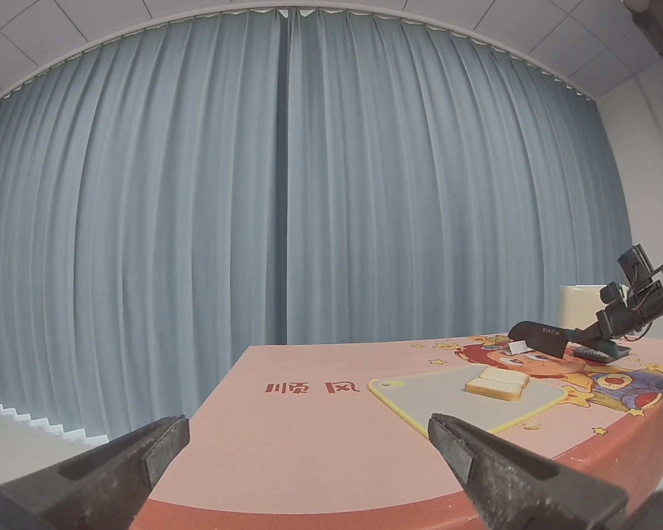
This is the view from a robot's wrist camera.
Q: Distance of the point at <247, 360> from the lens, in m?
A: 0.511 m
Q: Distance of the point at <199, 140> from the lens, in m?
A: 1.168 m
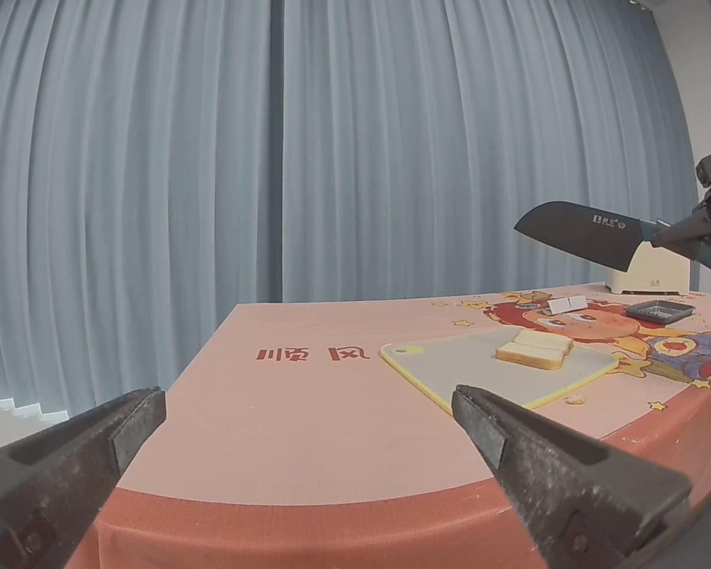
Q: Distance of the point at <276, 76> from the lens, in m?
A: 1.050 m
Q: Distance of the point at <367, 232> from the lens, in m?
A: 1.249 m
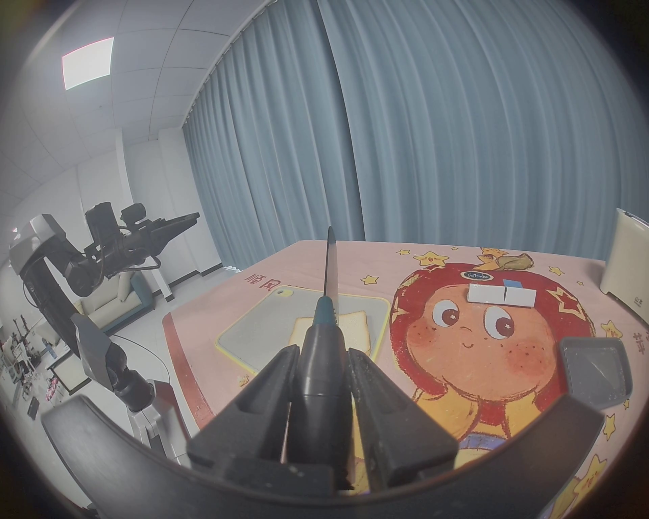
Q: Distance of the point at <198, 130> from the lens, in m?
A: 1.860 m
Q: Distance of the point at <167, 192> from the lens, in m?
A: 2.317 m
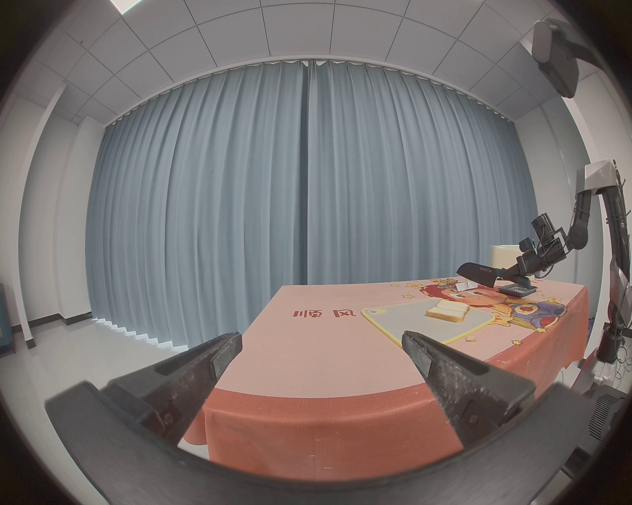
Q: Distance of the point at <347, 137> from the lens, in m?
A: 1.214 m
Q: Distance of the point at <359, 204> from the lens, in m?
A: 1.211 m
